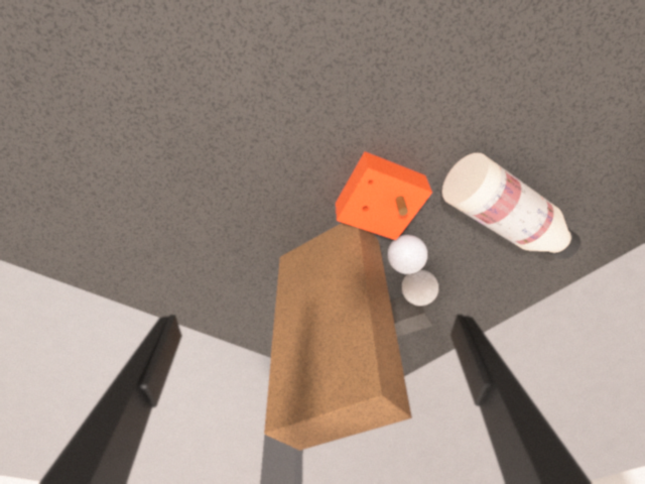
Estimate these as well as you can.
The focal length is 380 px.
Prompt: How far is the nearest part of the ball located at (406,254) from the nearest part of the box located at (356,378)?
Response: roughly 8 mm

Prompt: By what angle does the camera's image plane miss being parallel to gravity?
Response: roughly 47 deg

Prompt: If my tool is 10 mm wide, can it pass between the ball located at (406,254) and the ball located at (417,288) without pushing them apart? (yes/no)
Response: yes

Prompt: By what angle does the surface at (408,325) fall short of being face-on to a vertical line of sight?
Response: roughly 1 deg

